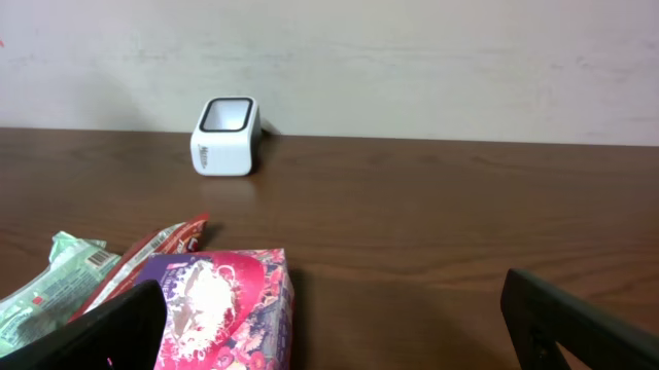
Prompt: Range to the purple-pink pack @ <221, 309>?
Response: ~0.224 meters

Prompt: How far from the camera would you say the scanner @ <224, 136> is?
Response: ~0.467 meters

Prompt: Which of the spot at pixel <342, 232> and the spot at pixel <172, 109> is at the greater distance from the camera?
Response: the spot at pixel <172, 109>

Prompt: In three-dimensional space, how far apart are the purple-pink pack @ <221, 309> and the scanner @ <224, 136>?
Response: ~0.296 meters

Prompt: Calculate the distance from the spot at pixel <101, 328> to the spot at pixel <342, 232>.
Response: ~0.317 meters

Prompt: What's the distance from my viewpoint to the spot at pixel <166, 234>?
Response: ~0.332 meters

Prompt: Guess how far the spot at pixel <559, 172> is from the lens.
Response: ~0.483 meters

